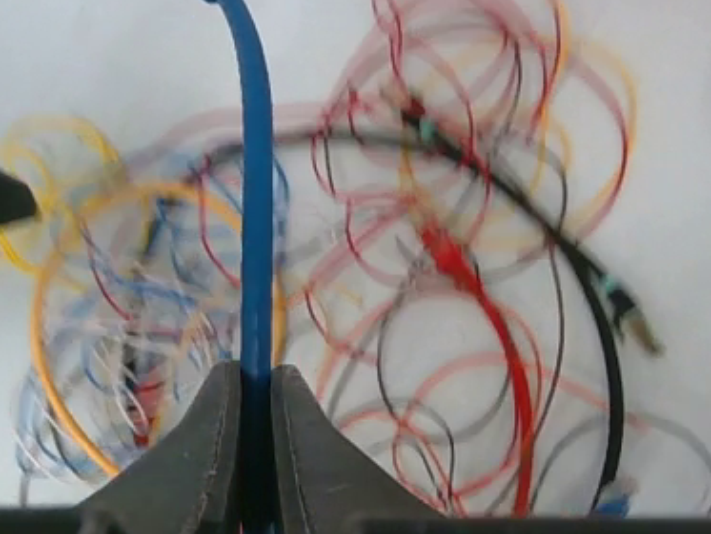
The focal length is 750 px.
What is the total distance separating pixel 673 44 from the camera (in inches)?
16.35

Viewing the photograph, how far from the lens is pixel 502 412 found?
378 millimetres

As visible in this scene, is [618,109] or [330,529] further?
[618,109]

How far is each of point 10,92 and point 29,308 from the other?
0.539ft

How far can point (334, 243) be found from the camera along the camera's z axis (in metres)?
0.42

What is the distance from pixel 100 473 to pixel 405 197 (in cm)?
23.6

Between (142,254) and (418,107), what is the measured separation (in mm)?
185

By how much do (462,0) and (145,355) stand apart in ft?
0.91

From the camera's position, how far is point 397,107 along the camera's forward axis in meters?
0.44

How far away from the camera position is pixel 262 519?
0.10 metres

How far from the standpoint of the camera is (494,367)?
0.39m

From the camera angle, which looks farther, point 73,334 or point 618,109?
point 73,334

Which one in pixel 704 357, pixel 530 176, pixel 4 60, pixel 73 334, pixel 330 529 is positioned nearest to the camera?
pixel 330 529

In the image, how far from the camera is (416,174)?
1.393 feet

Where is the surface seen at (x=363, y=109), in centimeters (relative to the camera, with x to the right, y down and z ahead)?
(0.3, -9.2, 44.3)

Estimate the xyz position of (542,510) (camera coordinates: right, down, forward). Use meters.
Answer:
(0.088, 0.116, 0.363)

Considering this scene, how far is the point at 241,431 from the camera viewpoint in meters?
0.10

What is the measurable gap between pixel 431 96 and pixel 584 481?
221mm

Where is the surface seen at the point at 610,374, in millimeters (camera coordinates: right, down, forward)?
(118, 51, 363)

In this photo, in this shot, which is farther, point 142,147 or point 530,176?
point 142,147

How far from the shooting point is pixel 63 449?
42.4cm

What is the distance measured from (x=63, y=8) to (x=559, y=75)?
1.128ft

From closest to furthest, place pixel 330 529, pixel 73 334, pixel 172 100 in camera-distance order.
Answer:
1. pixel 330 529
2. pixel 73 334
3. pixel 172 100
